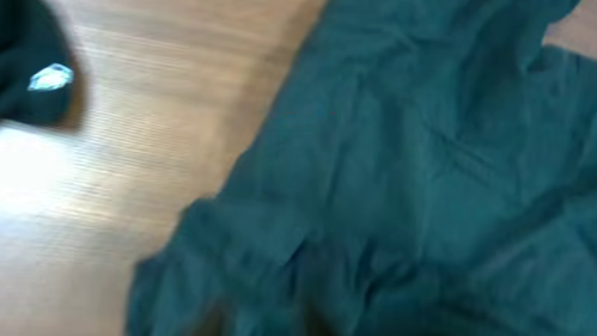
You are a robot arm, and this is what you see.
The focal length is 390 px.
The picture puts the spot at <513, 13> at a depth of 36.5 cm.
The spot at <233, 136> has a depth from the camera of 29.2 cm.
The spot at <233, 136> and the spot at <398, 18> are 17.3 cm apart.
How much farther the spot at <398, 18> is than the spot at <122, 26> from the camera: 6.5 cm.
From the lens, the spot at <457, 18> is about 35.3 cm away.
The camera sees the spot at <357, 323> at a depth of 31.7 cm.
Measured in 3D, the distance from the spot at <122, 26> to the spot at <457, 18> is 27.9 cm.
In camera coordinates, the spot at <404, 309> has a depth of 32.9 cm.
